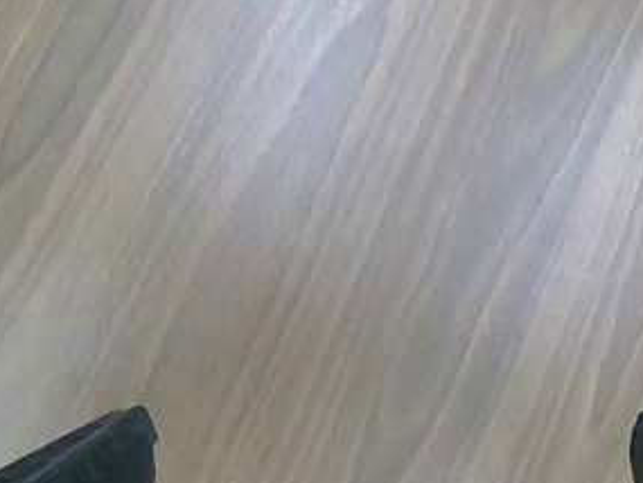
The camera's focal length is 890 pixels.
lens-to-spot at pixel (355, 260) distance: 30.3 cm.
the spot at pixel (635, 109) to the spot at pixel (208, 53) straight line: 15.5 cm.
straight-line distance the spot at pixel (589, 86) to the spot at pixel (529, 172): 4.1 cm.
range the spot at pixel (183, 369) to the spot at pixel (531, 217): 13.1 cm.
